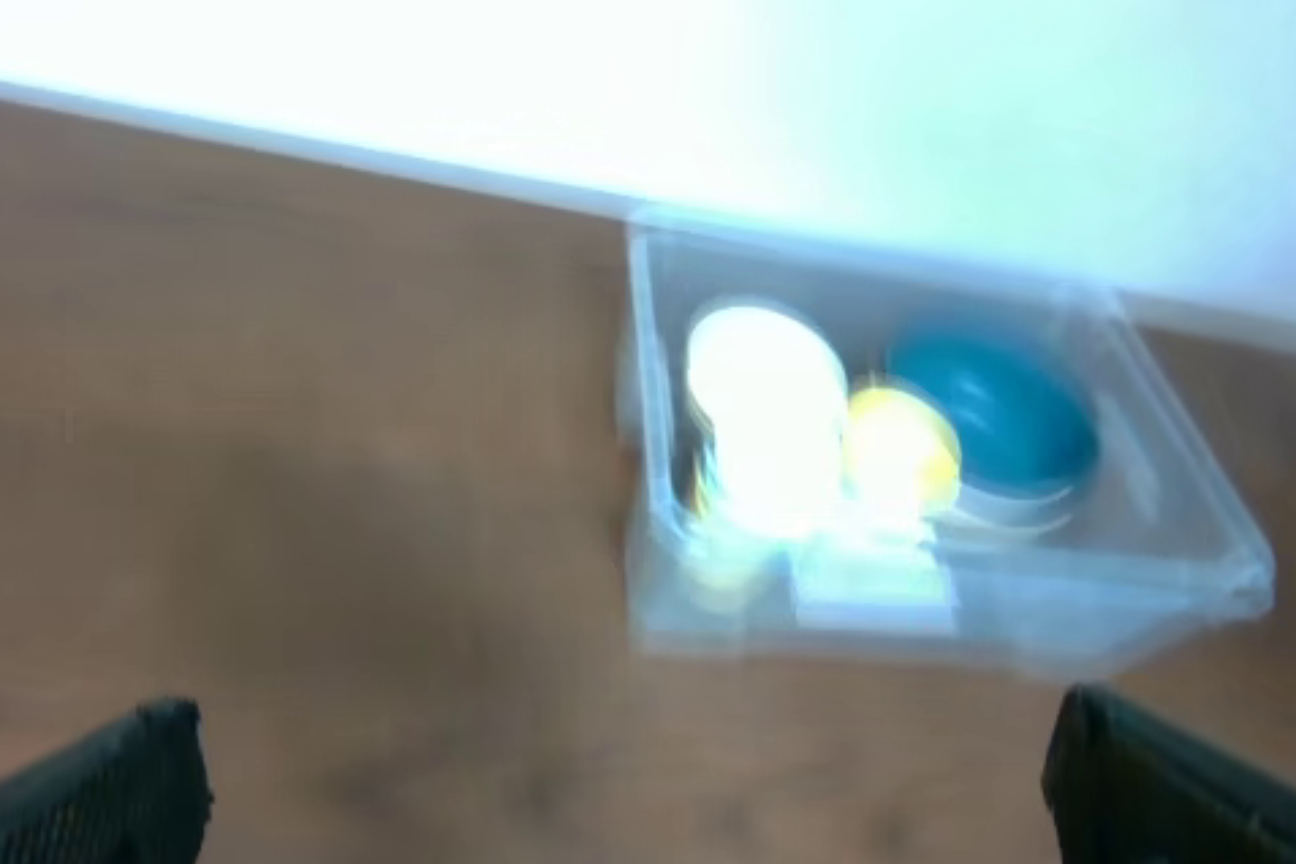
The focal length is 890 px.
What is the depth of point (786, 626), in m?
0.590
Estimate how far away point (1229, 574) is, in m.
0.550
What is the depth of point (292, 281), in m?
0.716
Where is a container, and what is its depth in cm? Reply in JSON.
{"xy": [1058, 601], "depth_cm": 52.7}
